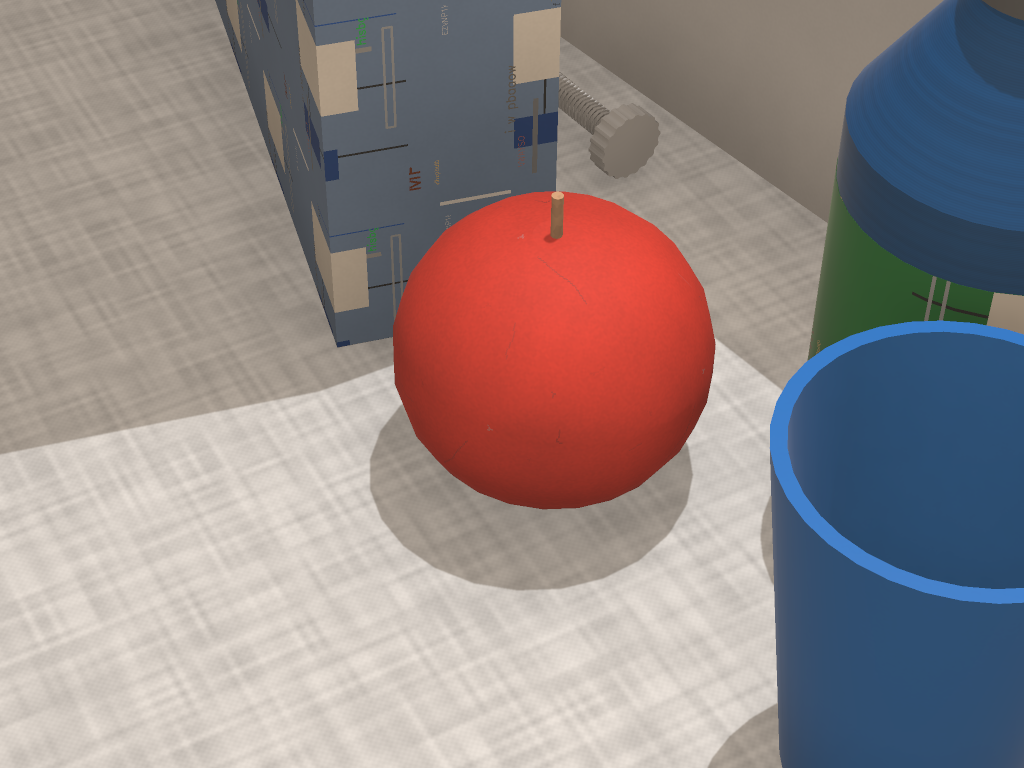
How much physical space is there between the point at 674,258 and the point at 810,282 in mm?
89

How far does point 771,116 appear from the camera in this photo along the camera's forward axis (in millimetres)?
515

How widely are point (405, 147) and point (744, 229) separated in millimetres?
109

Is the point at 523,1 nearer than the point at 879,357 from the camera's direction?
No

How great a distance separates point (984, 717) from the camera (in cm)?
34.0

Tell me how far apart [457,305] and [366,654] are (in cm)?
7.4

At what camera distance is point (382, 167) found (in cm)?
44.7

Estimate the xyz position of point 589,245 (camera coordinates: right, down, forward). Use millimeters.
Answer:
(16, -28, 409)

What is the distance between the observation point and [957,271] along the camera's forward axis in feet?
1.192

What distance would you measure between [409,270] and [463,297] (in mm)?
65

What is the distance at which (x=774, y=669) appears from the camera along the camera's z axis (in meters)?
0.410

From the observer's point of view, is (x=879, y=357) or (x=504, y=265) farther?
(x=504, y=265)

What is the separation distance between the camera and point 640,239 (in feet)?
1.364

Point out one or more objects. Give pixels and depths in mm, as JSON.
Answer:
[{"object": "bolt", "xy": [611, 131], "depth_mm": 516}]

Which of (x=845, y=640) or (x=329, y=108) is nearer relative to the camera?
(x=845, y=640)

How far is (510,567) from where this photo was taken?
1.410 feet

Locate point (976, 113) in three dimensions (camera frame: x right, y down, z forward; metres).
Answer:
(0.082, -0.047, 0.353)

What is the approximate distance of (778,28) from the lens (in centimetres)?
49.8
